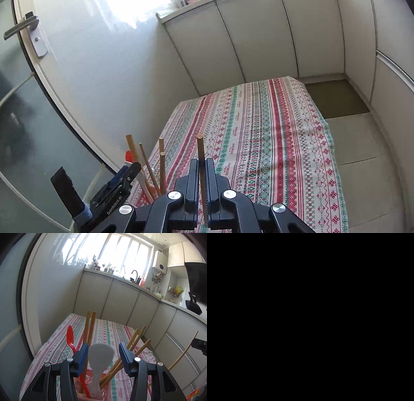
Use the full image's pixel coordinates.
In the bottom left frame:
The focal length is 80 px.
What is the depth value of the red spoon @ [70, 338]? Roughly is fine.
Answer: 0.15m or so.
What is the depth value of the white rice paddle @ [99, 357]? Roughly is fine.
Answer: 0.11m or so.
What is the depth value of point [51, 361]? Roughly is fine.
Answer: 0.21m or so.
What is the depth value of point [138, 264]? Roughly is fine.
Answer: 1.29m or so.
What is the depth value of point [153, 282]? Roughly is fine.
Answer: 1.33m or so.
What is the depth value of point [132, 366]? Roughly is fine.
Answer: 0.07m or so.
